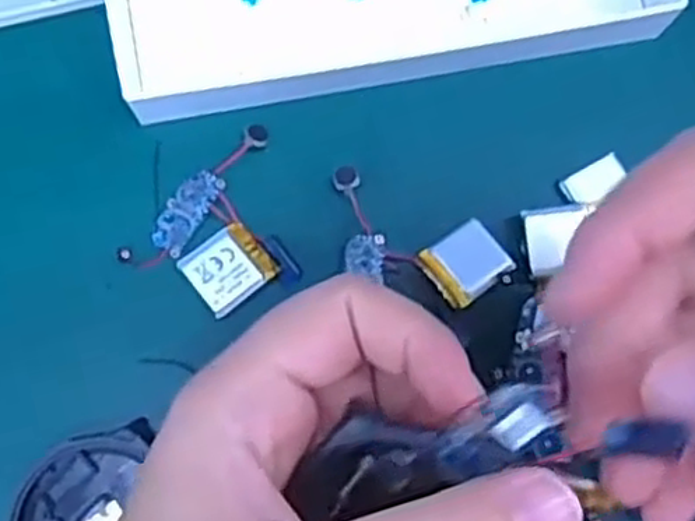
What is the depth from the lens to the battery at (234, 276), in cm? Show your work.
Edge pixels: (196, 292), (261, 241)
Real span parallel to the image plane ≈ 2.5 cm
Span in the image = √((261 - 196)² + (292 - 241)²) = 83 px
Focal length ≈ 920 px
Depth = focal length × real span / span in the image = 920 × 2.5 / 83 = 27.7 cm
